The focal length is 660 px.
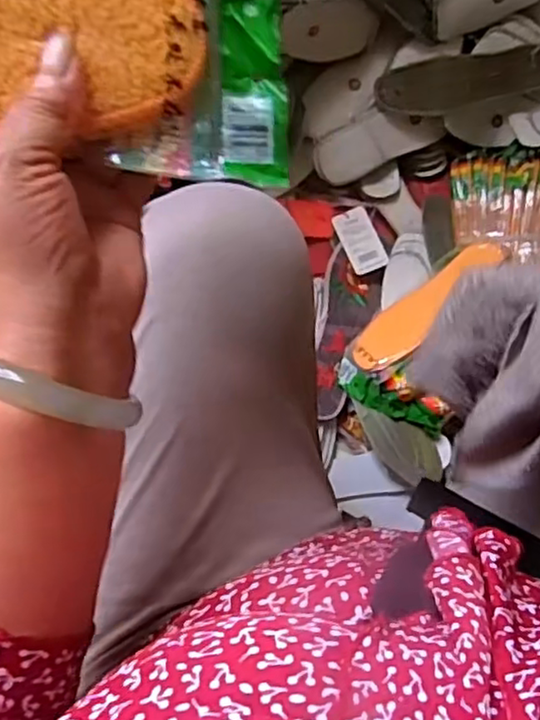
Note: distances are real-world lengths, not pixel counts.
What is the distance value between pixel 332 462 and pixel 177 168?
55.0 centimetres

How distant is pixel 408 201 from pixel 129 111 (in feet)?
2.103

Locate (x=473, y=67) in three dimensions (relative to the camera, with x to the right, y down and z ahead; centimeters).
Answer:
(26.1, -35.5, 86.6)

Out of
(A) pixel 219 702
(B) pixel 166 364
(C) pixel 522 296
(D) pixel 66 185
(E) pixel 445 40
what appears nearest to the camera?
(A) pixel 219 702

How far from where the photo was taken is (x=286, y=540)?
1.355ft

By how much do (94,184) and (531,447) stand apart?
0.823 feet

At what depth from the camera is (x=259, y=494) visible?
0.407 m

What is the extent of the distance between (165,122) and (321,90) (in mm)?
636

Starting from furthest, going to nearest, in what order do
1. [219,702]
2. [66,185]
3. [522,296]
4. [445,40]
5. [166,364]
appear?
1. [445,40]
2. [166,364]
3. [522,296]
4. [66,185]
5. [219,702]

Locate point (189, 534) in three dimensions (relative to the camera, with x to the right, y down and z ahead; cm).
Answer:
(-4.6, 10.9, 39.9)

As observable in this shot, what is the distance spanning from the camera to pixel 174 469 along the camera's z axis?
40.4cm

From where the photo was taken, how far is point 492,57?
0.861m

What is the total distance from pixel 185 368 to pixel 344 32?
62.1 centimetres

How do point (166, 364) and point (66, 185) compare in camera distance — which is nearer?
point (66, 185)

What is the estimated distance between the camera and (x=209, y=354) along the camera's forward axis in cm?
41.0

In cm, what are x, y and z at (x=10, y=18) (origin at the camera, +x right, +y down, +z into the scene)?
(-9.5, -12.5, 29.5)

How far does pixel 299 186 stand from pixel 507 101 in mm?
295

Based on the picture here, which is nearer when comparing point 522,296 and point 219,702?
point 219,702

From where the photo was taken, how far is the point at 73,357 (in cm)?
28.3

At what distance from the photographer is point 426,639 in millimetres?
241

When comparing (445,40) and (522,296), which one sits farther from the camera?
(445,40)

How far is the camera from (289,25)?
2.636 feet

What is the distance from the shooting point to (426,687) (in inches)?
8.49
